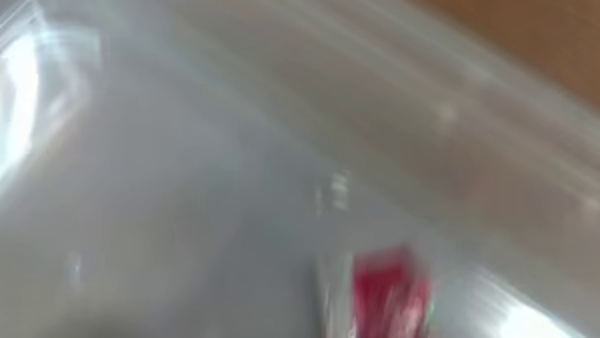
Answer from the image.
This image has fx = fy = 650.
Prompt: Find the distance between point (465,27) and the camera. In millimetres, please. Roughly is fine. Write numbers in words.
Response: Two hundred seventy-six millimetres.

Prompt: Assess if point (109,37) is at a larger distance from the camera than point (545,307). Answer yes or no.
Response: Yes.

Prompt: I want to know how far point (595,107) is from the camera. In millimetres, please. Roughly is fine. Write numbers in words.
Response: Two hundred sixty-three millimetres.

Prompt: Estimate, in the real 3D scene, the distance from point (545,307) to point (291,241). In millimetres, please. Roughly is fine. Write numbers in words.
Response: Ninety-four millimetres.

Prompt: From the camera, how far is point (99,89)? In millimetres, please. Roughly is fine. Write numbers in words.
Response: Two hundred sixty millimetres.

